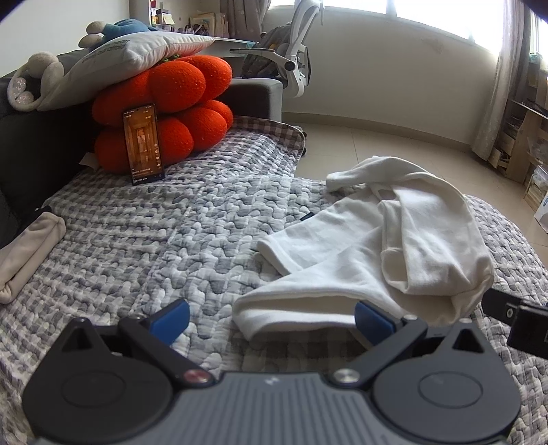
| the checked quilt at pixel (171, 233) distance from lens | 33.2 cm |
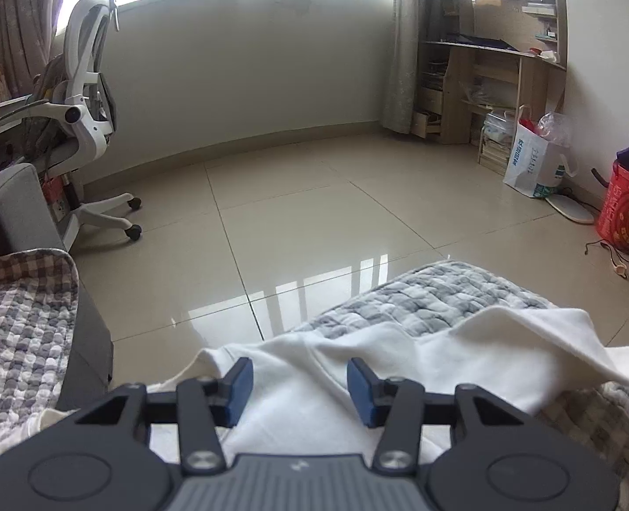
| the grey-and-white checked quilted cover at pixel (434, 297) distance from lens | 25.9 cm |
